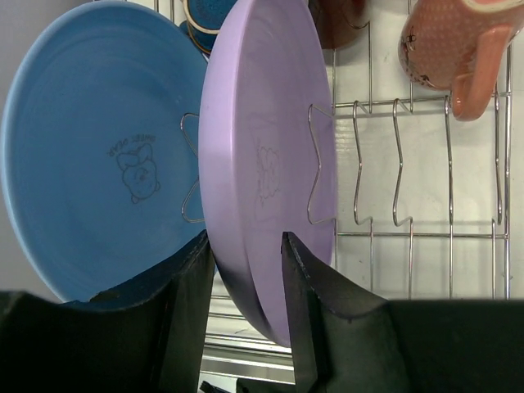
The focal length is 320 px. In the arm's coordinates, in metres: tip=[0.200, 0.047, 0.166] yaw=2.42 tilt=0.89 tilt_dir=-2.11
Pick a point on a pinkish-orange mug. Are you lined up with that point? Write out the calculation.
Pinkish-orange mug: pixel (453, 44)
Going straight down, the gripper lands at: (248, 236)
Error right in the image: about 0.108 m
Error up in the image: about 0.111 m
Image right, in the arm's axes = (cos(yaw), sin(yaw)) = (cos(2.42), sin(2.42)) = (-0.751, 0.661)
Image up, in the arm's axes = (-sin(yaw), cos(yaw)) = (-0.661, -0.751)
Move = error right * image right + error up * image up = 0.108 * (-0.751, 0.661) + 0.111 * (-0.661, -0.751) = (-0.154, -0.012) m
Goal = tip + move = (0.200, 0.047) + (-0.154, -0.012) = (0.046, 0.035) m
Distance to move = sqrt((-0.154)^2 + (-0.012)^2) = 0.154 m
Lined up (within 0.02 m)? 0.154 >= 0.02, so no
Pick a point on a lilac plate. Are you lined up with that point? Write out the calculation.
Lilac plate: pixel (266, 77)
Going straight down, the gripper lands at: (248, 236)
Error right in the image: about 0.001 m
Error up in the image: about 0.086 m
Image right, in the arm's axes = (cos(yaw), sin(yaw)) = (cos(2.42), sin(2.42)) = (-0.751, 0.661)
Image up, in the arm's axes = (-sin(yaw), cos(yaw)) = (-0.661, -0.751)
Move = error right * image right + error up * image up = 0.001 * (-0.751, 0.661) + 0.086 * (-0.661, -0.751) = (-0.058, -0.064) m
Goal = tip + move = (0.200, 0.047) + (-0.058, -0.064) = (0.142, -0.017) m
Distance to move = sqrt((-0.058)^2 + (-0.064)^2) = 0.086 m
Lined up (within 0.02 m)? 0.086 >= 0.02, so no
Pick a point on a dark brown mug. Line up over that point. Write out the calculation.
Dark brown mug: pixel (341, 20)
Going straight down, the gripper lands at: (248, 236)
Error right in the image: about 0.042 m
Error up in the image: about 0.152 m
Image right, in the arm's axes = (cos(yaw), sin(yaw)) = (cos(2.42), sin(2.42)) = (-0.751, 0.661)
Image up, in the arm's axes = (-sin(yaw), cos(yaw)) = (-0.661, -0.751)
Move = error right * image right + error up * image up = 0.042 * (-0.751, 0.661) + 0.152 * (-0.661, -0.751) = (-0.132, -0.086) m
Goal = tip + move = (0.200, 0.047) + (-0.132, -0.086) = (0.068, -0.039) m
Distance to move = sqrt((-0.132)^2 + (-0.086)^2) = 0.158 m
Lined up already (within 0.02 m)? 0.158 >= 0.02, so no
